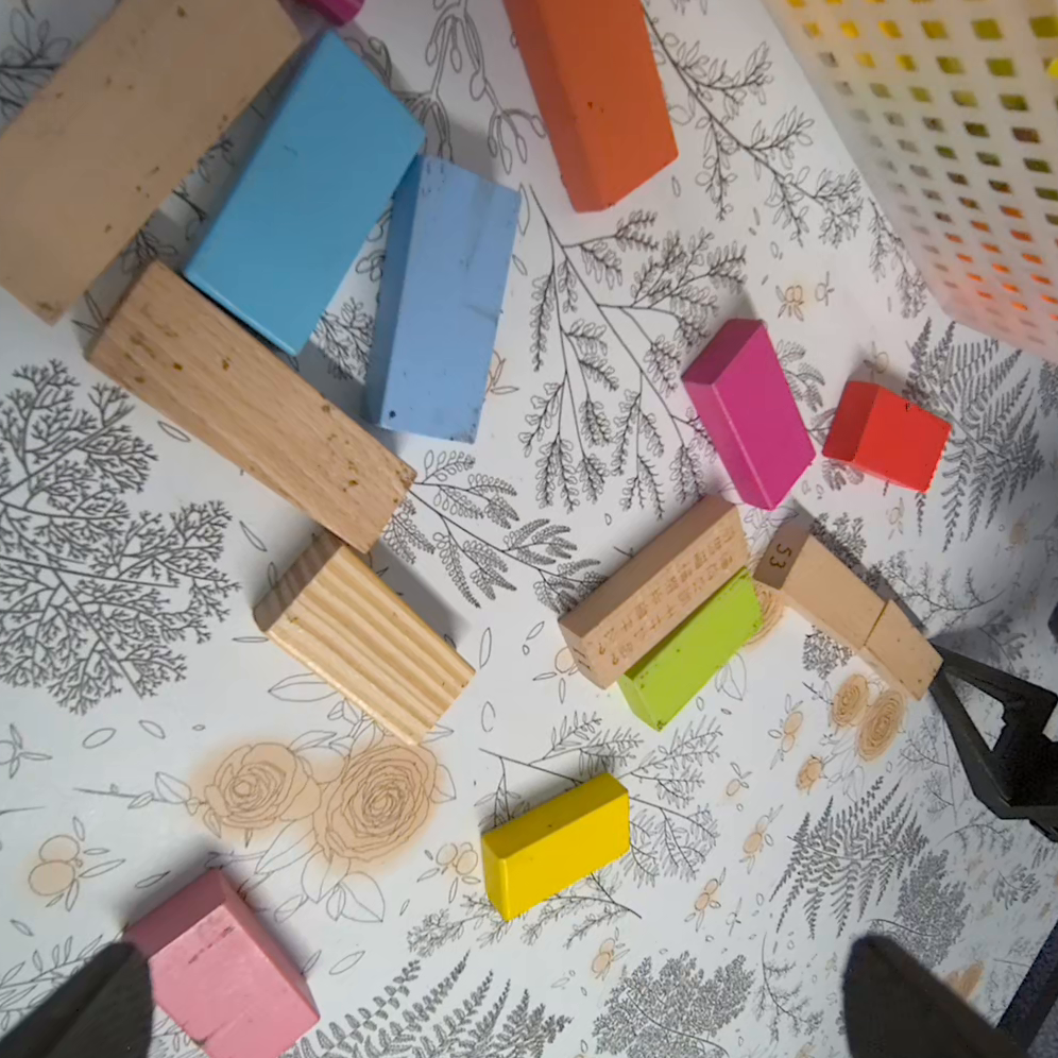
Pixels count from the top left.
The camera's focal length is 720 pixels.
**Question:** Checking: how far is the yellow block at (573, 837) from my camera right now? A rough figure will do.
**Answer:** approx. 26 centimeters

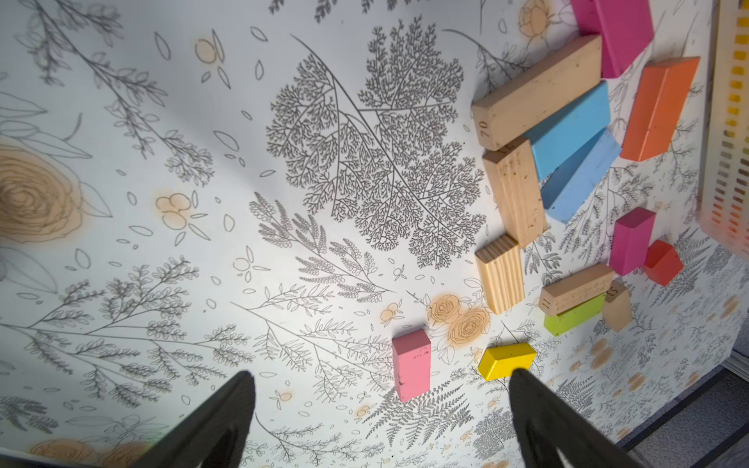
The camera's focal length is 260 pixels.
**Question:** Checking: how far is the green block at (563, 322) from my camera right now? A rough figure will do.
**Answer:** approx. 26 centimeters

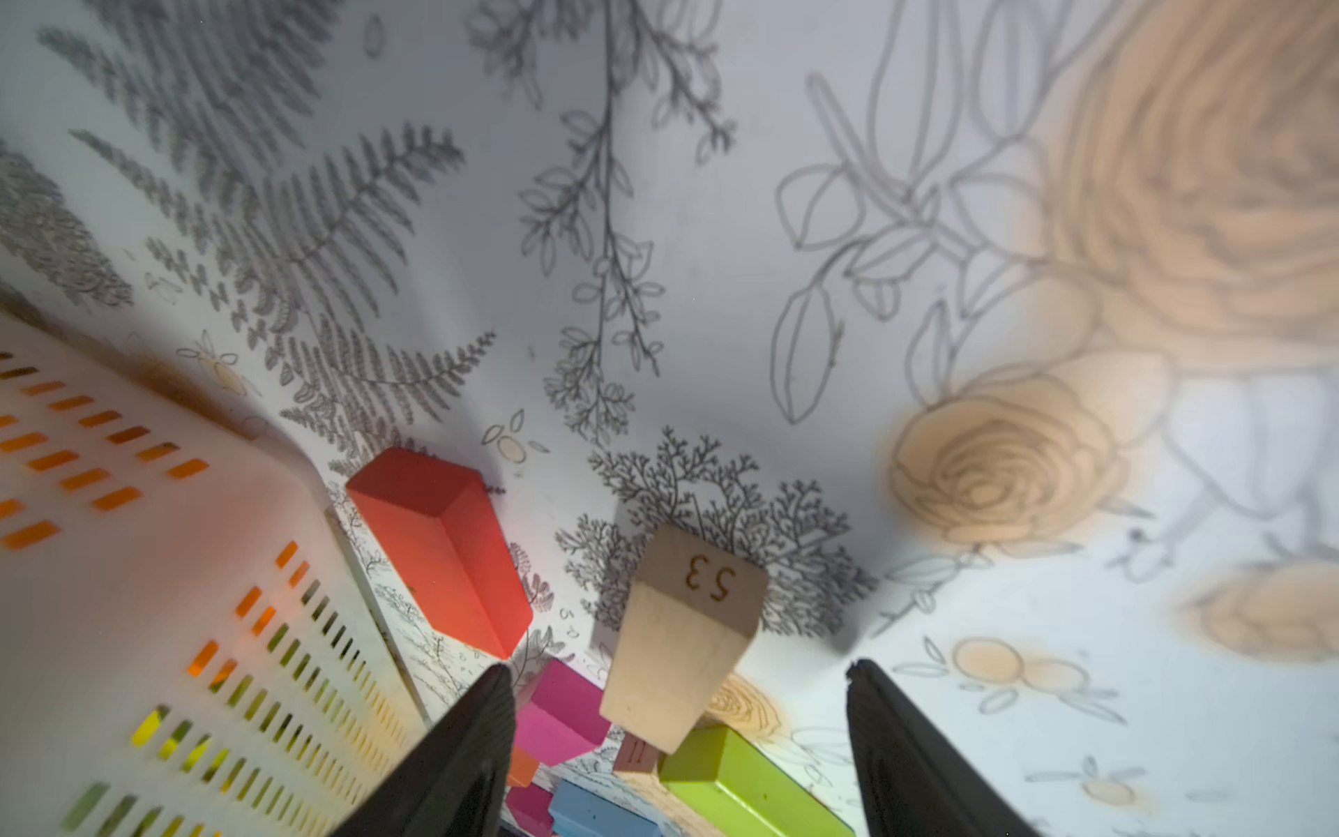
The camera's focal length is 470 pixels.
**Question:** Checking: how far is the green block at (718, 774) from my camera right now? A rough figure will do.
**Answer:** approx. 14 centimeters

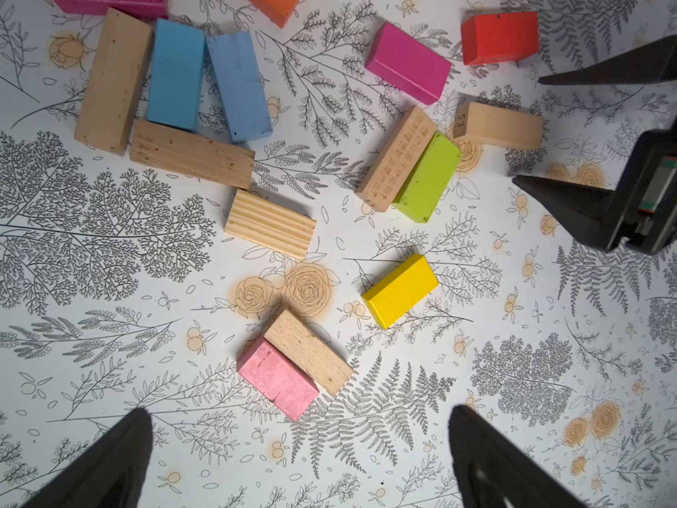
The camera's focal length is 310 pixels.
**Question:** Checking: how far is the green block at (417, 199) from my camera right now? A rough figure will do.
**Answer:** approx. 24 centimeters

